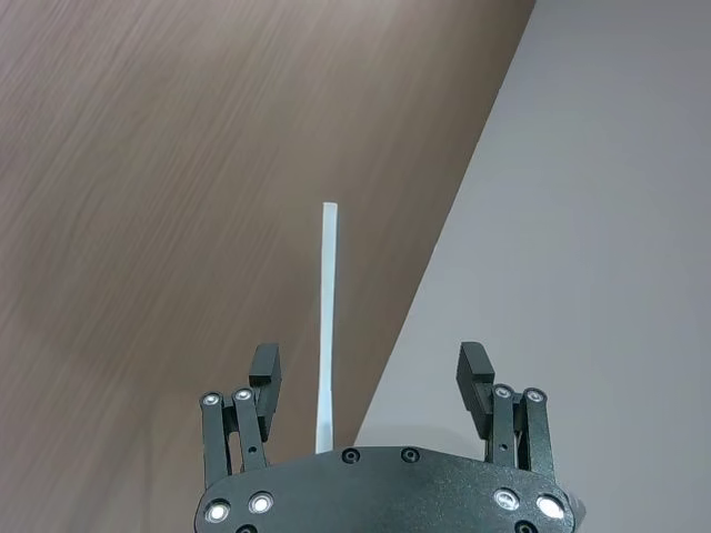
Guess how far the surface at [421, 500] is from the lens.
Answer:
11.1 centimetres
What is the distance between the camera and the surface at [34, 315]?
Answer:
36.4 centimetres
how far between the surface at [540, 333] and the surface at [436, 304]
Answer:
18.8 centimetres
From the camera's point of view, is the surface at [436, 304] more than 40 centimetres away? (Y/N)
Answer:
Y
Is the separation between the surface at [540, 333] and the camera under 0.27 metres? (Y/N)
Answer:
N
